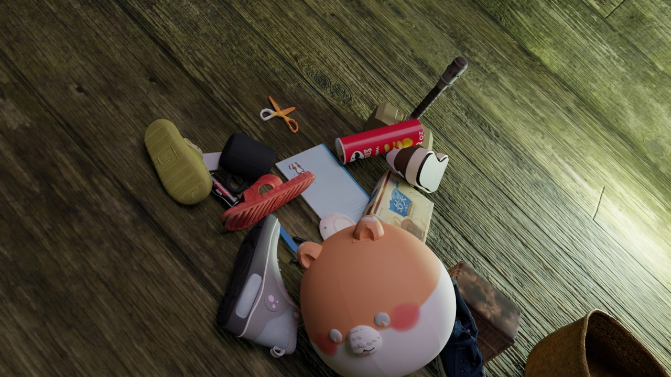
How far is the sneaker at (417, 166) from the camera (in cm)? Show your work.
Opposite edges: (387, 153), (443, 176)
Real span parallel to the image plane ≈ 16.0 cm
Apparent span = √((443 - 387)² + (176 - 153)²) = 61 px
Focal length ≈ 480 px
Distance from the camera = focal length × real span / apparent span = 480 × 16.0 / 61 = 125.9 cm
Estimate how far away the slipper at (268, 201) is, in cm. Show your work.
Opposite edges: (223, 226), (308, 171)
Real span parallel to the image plane ≈ 20.7 cm
Apparent span = √((308 - 223)² + (226 - 171)²) = 101 px
Distance from the camera = focal length × real span / apparent span = 480 × 20.7 / 101 = 98.4 cm
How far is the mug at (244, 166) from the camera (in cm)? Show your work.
Opposite edges: (256, 140), (231, 191)
Real span parallel to the image plane ≈ 12.1 cm
Apparent span = √((256 - 231)² + (191 - 140)²) = 57 px
Distance from the camera = focal length × real span / apparent span = 480 × 12.1 / 57 = 101.9 cm
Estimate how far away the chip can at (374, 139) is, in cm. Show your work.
Opposite edges: (336, 152), (423, 131)
Real span parallel to the image plane ≈ 23.3 cm
Apparent span = √((423 - 336)² + (152 - 131)²) = 89 px
Distance from the camera = focal length × real span / apparent span = 480 × 23.3 / 89 = 125.7 cm
